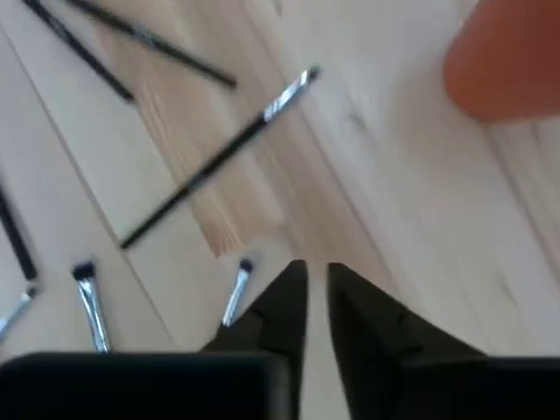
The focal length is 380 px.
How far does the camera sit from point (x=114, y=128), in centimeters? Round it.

Roughly 21cm.

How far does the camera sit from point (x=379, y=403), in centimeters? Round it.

Roughly 7cm.

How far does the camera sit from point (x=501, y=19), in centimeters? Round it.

Roughly 13cm.

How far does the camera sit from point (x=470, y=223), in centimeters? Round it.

Roughly 20cm.

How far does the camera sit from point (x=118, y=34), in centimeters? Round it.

Roughly 20cm.

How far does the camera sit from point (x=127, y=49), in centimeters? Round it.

Roughly 21cm.

